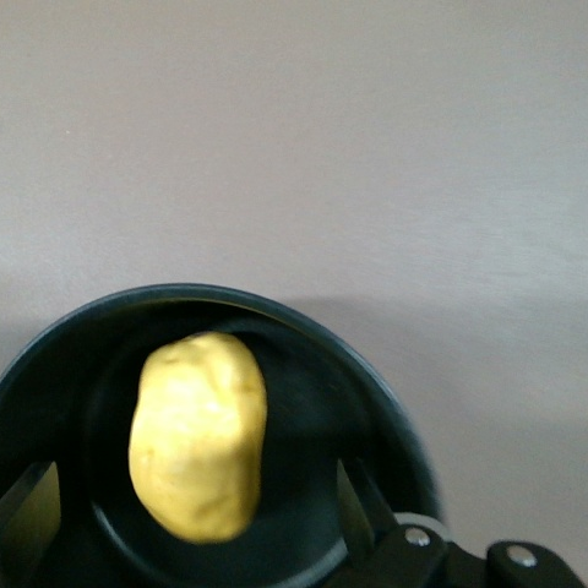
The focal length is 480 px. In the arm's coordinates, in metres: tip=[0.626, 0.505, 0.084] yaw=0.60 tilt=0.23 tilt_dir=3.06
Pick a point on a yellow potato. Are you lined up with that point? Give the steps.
Yellow potato: at (197, 425)
Spot straight below the gripper: (205, 459)
Error right in the image ≈ -0.003 m
Error up in the image ≈ 0.012 m
Image right, in the arm's axes = (cos(yaw), sin(yaw)) = (cos(0.60), sin(0.60)) = (0.825, 0.565)
Image up, in the arm's axes = (-sin(yaw), cos(yaw)) = (-0.565, 0.825)
Move = error right · image right + error up · image up = -0.003 · (0.825, 0.565) + 0.012 · (-0.565, 0.825) = (-0.009, 0.008) m
Target = tip + move = (0.626, 0.505) + (-0.009, 0.008) = (0.617, 0.513) m
Distance to move = √((-0.009)² + 0.008²) = 0.012 m
Lined up (within 0.02 m)? 0.012 < 0.02, so yes
